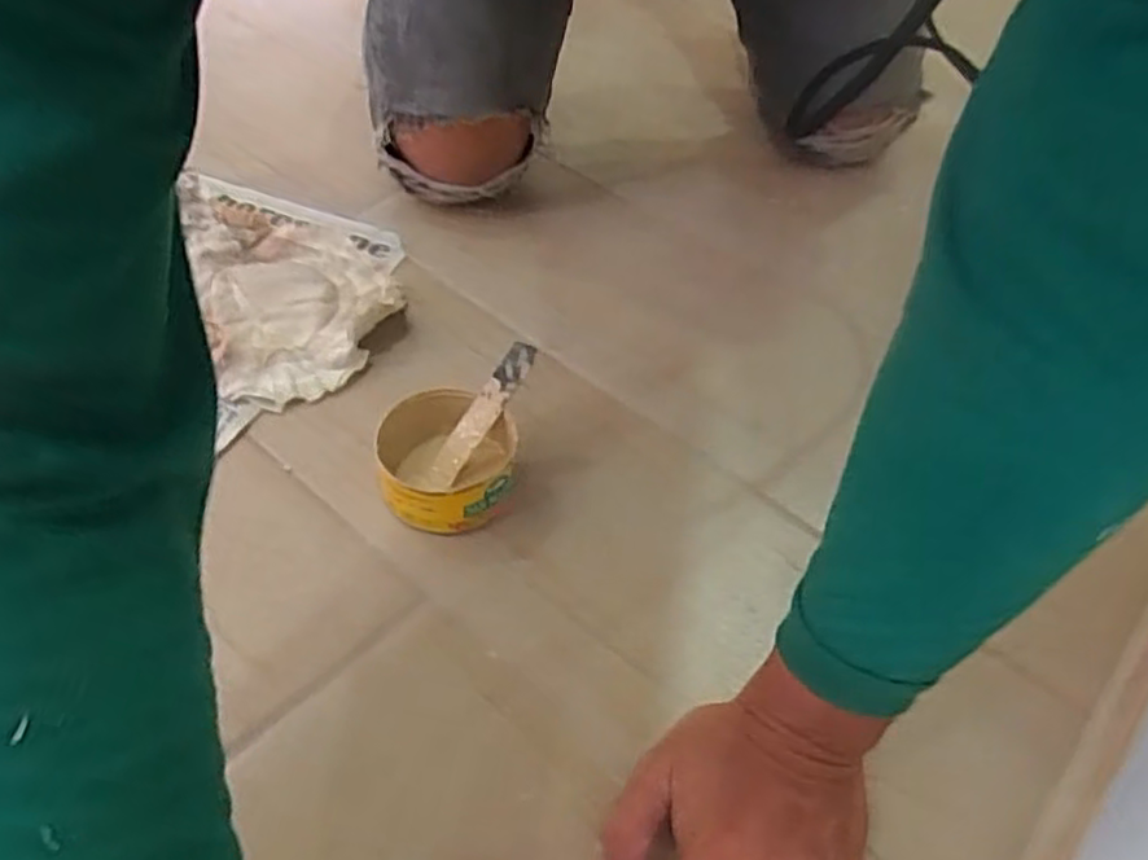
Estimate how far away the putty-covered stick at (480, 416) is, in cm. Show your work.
Endpoints: (530, 345), (430, 489)
Actual size ≈ 11.1 cm
Apparent size = √((530 - 430)² + (489 - 345)²) = 175 px
Focal length ≈ 880 px
Depth = focal length · actual size / apparent size = 880 · 11.1 / 175 = 55.8 cm
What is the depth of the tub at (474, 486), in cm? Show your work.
Endpoints: (446, 387), (446, 535)
Actual size ≈ 9.2 cm
Apparent size = 535 - 387 = 148 px
Depth = focal length · actual size / apparent size = 880 · 9.2 / 148 = 54.7 cm
